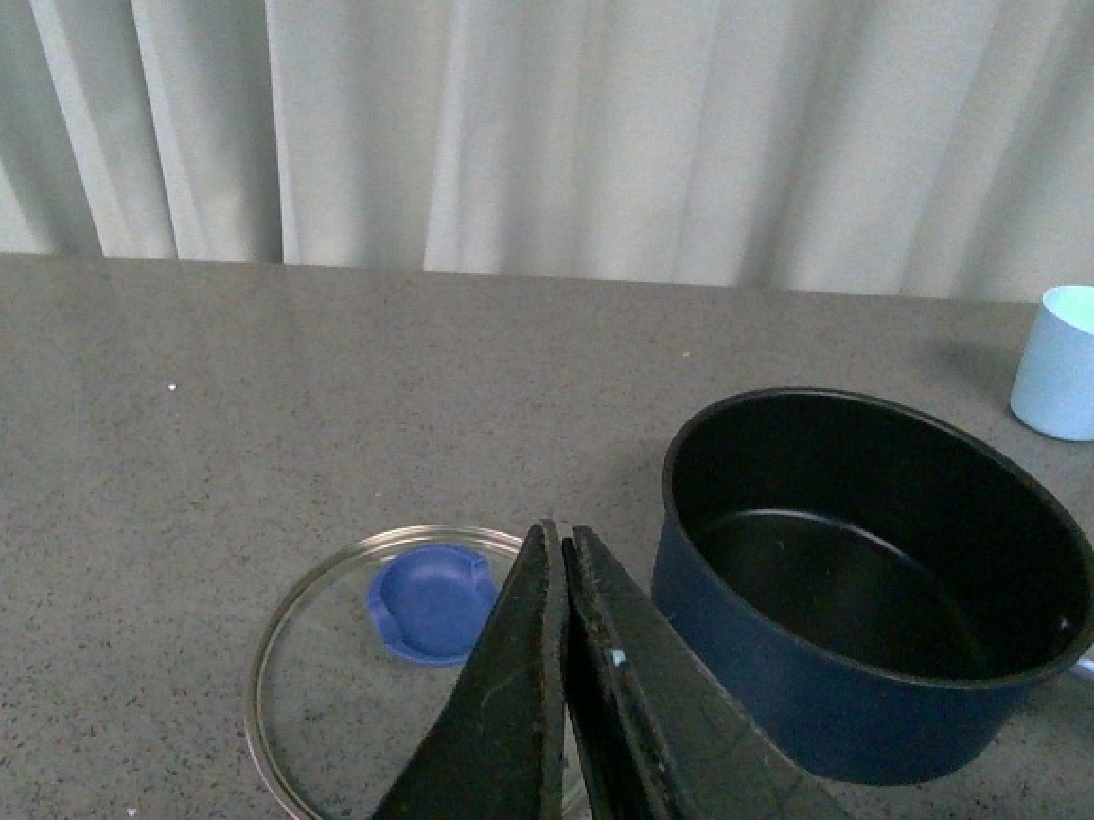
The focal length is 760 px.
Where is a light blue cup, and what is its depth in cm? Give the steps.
Location: (1053, 385)
Opposite edges: (1052, 288), (1052, 436)
Apparent span = 436 - 288 = 148 px
Actual span ≈ 9.7 cm
Depth = focal length * actual span / apparent span = 760 * 9.7 / 148 = 49.8 cm
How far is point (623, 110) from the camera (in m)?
0.592
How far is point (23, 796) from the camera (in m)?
0.292
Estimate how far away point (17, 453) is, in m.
0.470
